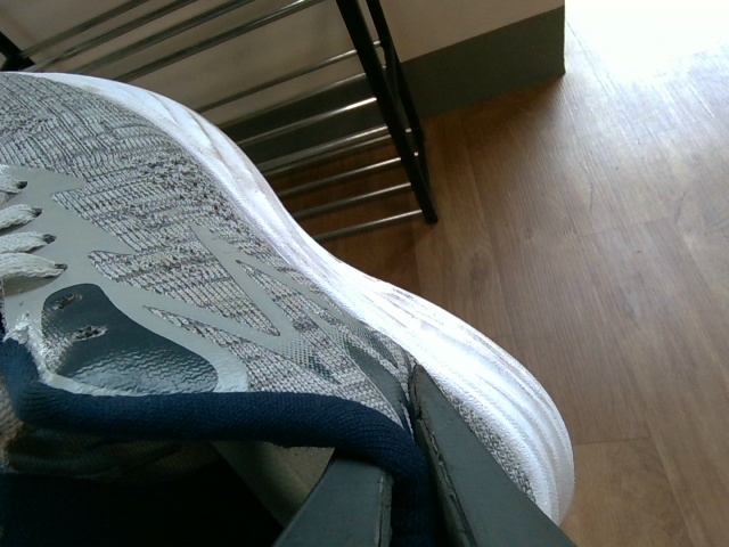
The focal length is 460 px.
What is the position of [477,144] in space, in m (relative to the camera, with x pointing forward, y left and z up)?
(0.731, -0.183, 0.218)

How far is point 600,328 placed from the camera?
1.759 ft

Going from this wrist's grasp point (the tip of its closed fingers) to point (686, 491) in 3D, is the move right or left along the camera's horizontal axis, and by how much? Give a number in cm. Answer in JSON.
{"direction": "right", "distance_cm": 31.3}

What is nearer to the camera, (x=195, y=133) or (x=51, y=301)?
(x=51, y=301)

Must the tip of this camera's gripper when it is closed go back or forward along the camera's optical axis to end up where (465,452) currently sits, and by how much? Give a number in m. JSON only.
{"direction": "back", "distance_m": 0.030}

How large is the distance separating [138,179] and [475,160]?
0.647 metres

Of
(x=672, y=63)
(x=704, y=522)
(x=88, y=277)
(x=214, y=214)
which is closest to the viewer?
(x=88, y=277)

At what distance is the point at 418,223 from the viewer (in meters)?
0.693

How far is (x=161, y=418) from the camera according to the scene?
2.52 inches

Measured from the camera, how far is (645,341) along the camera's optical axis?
20.34 inches

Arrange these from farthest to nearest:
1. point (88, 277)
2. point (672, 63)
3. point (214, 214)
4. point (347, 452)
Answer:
point (672, 63)
point (214, 214)
point (88, 277)
point (347, 452)

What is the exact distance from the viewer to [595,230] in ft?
1.941

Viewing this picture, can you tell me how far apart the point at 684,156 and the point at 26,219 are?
2.370 ft

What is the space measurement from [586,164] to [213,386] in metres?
0.688

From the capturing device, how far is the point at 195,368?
2.80 inches

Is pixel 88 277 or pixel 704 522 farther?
pixel 704 522

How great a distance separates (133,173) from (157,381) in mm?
92

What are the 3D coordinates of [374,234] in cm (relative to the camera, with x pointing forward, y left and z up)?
(70.7, -1.5, 7.0)

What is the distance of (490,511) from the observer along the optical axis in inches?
2.38

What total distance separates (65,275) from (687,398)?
0.577 metres

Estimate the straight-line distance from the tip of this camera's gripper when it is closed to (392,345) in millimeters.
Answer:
11

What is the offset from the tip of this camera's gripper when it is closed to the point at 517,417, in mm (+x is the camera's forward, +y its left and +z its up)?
(11, -30, -12)

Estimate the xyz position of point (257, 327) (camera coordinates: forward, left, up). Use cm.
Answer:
(8.4, 2.0, -0.9)

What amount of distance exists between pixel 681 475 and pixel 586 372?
13.0cm

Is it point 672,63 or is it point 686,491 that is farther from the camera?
point 672,63

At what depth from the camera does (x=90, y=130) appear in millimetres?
152

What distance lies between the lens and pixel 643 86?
679mm
